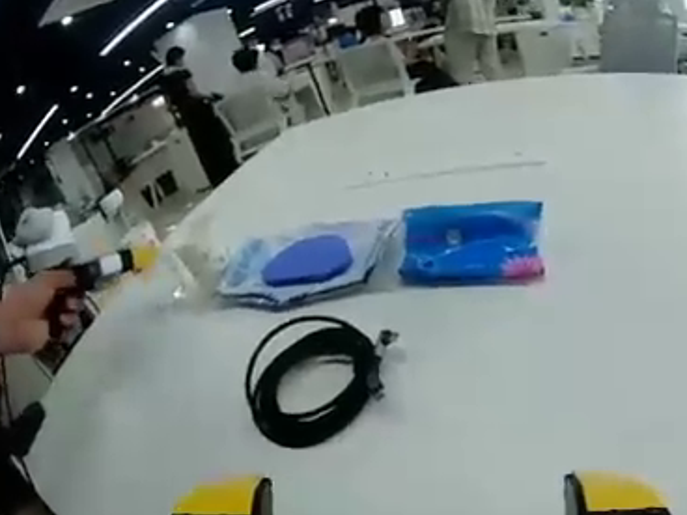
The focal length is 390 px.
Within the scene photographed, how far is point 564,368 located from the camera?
0.218m

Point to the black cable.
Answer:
[312,377]

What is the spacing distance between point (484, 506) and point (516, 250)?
0.212 metres

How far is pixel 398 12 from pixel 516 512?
332.8 centimetres

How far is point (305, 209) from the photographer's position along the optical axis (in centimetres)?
59.6

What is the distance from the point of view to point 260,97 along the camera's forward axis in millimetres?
2919

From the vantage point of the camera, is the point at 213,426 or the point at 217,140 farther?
the point at 217,140

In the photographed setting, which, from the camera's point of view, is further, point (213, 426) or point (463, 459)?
point (213, 426)

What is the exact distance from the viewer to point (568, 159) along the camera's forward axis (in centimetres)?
45.1

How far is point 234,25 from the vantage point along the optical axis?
4777 mm

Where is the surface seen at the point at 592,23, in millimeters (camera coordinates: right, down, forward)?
(1740, -1901, 2182)

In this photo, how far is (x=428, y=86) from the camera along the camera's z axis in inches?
93.37

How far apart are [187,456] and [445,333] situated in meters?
0.238

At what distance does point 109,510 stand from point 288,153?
32.94 inches

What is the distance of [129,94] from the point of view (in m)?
4.904

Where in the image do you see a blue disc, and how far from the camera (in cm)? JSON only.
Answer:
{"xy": [301, 264], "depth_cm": 43.1}

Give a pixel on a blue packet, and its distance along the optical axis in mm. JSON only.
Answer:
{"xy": [473, 241], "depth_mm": 341}

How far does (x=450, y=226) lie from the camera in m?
0.349

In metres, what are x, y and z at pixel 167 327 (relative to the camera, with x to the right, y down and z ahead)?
(-0.234, 0.082, 0.475)

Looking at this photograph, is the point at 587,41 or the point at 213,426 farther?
the point at 587,41
